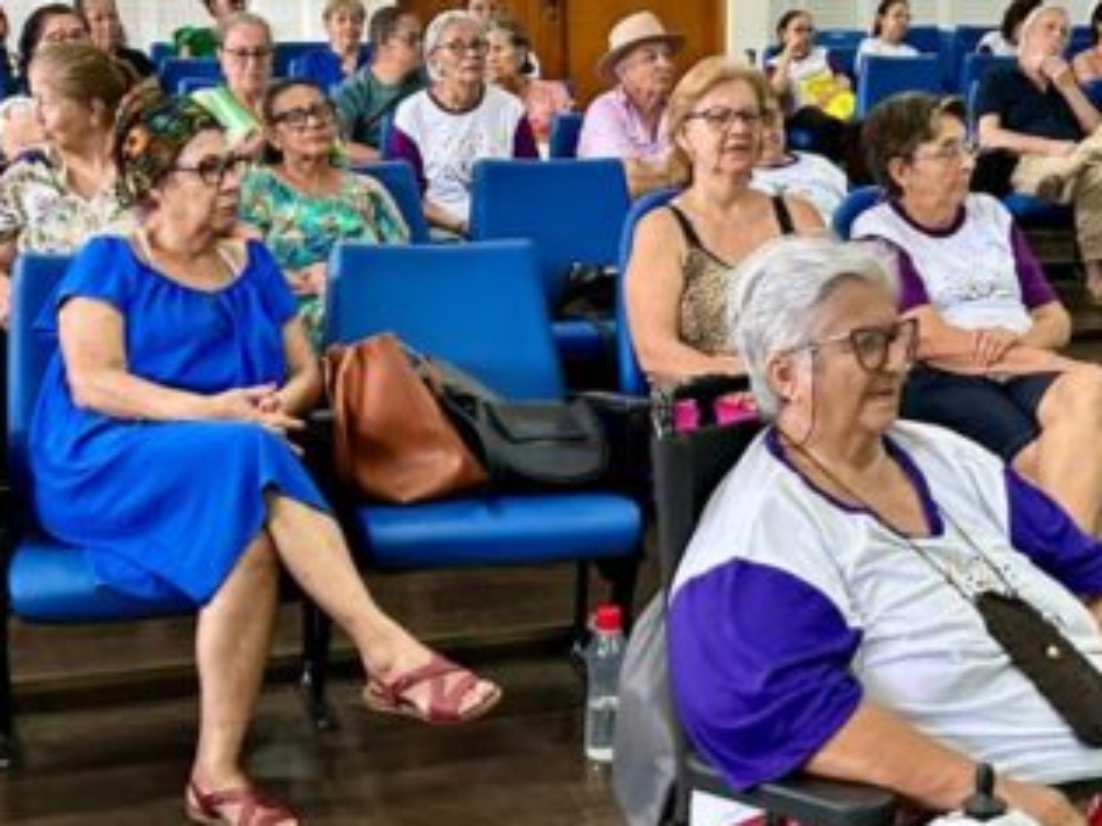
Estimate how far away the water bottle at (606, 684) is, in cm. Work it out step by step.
Edges: (610, 602), (592, 763)
True size: about 27.7 cm
Size in pixels = sqrt((610 - 592)^2 + (763 - 602)^2) = 162 px
Focal length: about 1700 px
Depth = focal length * true size / size in pixels = 1700 * 27.7 / 162 = 290.7 cm
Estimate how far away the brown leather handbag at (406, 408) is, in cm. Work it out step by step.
Edges: (343, 344), (428, 502)
True size: about 30.1 cm
Size in pixels = sqrt((428 - 343)^2 + (502 - 344)^2) = 179 px
Depth = focal length * true size / size in pixels = 1700 * 30.1 / 179 = 285.9 cm
